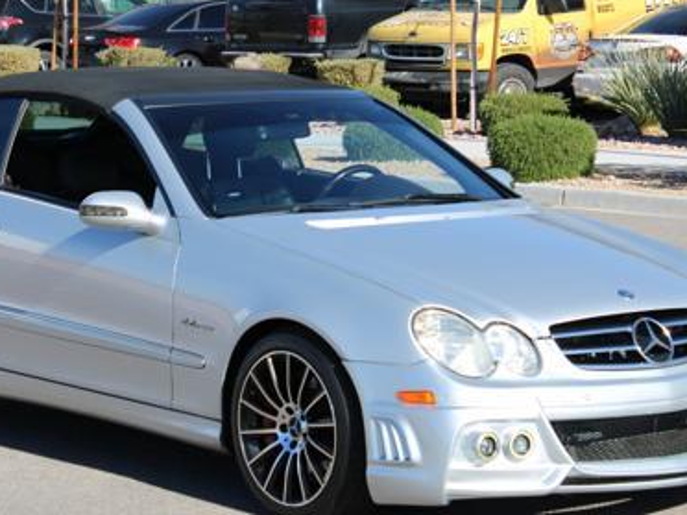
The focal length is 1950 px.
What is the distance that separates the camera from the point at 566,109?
71.1 ft

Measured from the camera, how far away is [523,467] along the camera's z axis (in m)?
6.25

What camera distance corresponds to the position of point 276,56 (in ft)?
84.5

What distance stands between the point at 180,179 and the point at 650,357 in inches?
74.4

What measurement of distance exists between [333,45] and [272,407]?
67.6 ft

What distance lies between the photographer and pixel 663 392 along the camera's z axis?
6348 mm

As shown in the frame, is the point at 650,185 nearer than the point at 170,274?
No

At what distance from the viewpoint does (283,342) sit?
6553mm

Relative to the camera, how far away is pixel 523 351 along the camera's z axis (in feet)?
20.5

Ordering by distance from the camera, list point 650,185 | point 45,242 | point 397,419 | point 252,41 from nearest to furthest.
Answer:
1. point 397,419
2. point 45,242
3. point 650,185
4. point 252,41

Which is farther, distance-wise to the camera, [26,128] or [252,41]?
[252,41]

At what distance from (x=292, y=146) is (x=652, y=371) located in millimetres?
1861

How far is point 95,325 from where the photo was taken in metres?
7.24

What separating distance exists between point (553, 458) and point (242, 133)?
1.96 meters

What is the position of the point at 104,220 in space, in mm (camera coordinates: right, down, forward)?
(-872, -134, 7098)

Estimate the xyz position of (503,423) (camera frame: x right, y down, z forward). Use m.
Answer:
(0.50, 0.52, 6.19)

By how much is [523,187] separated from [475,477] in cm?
1214

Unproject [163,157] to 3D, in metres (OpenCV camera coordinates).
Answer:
(-0.67, -0.37, 7.30)

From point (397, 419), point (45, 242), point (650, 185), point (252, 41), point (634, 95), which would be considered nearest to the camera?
point (397, 419)

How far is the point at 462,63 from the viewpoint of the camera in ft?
79.6

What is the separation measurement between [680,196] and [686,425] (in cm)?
1147

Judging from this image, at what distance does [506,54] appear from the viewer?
24.6 m

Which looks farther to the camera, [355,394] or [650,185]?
[650,185]
